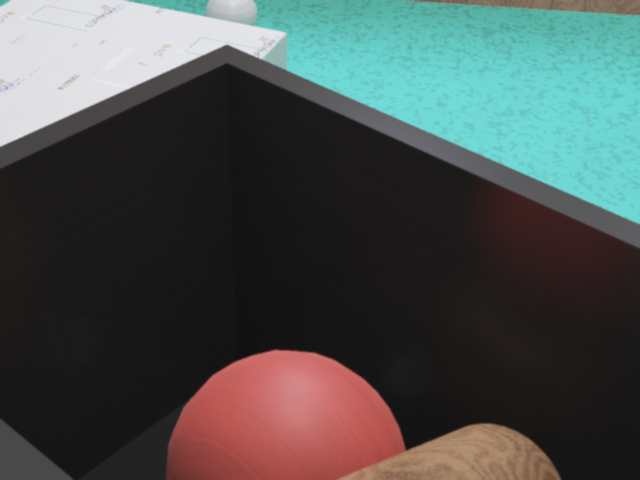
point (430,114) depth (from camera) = 72.9cm
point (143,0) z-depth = 87.3cm
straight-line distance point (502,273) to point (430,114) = 37.6cm
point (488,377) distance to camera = 39.6cm
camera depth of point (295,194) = 42.5cm
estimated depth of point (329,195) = 41.1cm
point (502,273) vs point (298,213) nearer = point (502,273)
